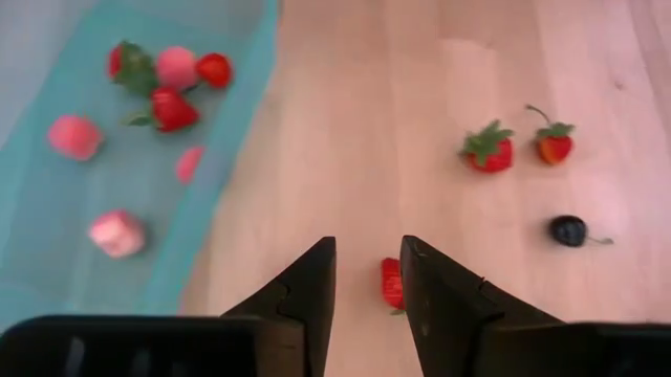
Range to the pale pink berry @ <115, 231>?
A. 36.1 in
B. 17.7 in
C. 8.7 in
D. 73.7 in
C
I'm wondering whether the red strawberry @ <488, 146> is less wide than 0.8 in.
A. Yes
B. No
B
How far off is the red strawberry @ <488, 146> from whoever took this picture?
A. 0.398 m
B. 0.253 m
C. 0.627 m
B
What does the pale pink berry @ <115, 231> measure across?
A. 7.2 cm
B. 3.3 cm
B
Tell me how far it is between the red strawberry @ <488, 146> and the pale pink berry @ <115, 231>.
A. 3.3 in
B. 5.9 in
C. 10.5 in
C
